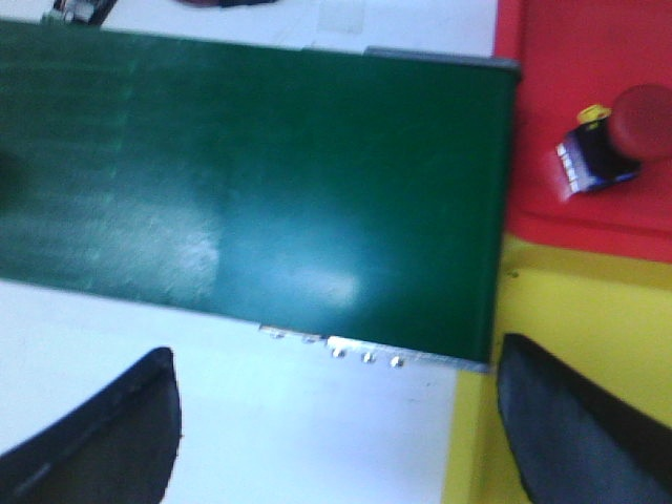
The end effector points straight at the red button near column 641, row 120 after shifting 138 mm right and 38 mm up.
The end effector reaches the red tray near column 582, row 49 with its fingertips after moving 150 mm right, 68 mm up and 249 mm forward.
The forward distance from the fingertips along the tool axis to the red button near column 641, row 120 is 147 mm.
